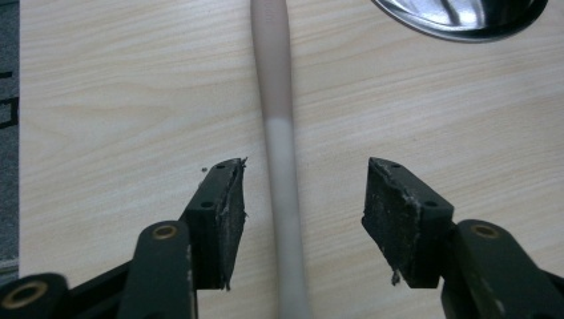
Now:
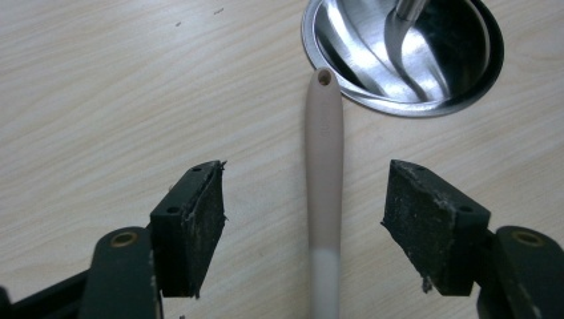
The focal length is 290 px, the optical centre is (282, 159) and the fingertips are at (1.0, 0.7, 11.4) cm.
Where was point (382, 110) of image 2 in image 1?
[416, 28]
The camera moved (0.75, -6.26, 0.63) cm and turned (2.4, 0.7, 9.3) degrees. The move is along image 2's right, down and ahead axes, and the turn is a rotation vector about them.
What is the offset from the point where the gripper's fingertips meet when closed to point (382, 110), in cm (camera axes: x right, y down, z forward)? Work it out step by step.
Same point in image 1: (416, 28)
Lens distortion: small
Corrected for the turn = (416, 28) rotated by (-2.4, -0.7, -9.3) degrees = (388, 24)
Shift in y = 24 - 110 = -86 px
Pixels from centre = 24 - 159 = -135 px
Depth = (focal length · move down - pixels from centre · move ahead) / shift = (290 · (-6.26) - (-135) · 0.63) / (-86) = (-1815.4 - (-85.05)) / (-86) = -1730.35 / (-86) = 20.1 cm
Right of the camera = (x - centre x) · depth / focal length = (382 - 282) · 20.1 / 290 = 6.9 cm
Down from the camera = (y - centre y) · depth / focal length = (110 - 159) · 20.1 / 290 = -3.4 cm
Offset = (right, down, depth) - fingertips = (6.9, -3.4, 20.1) - (1.0, 0.7, 11.4) = (5.9, -4.1, 8.7) cm
Between the fingers? no
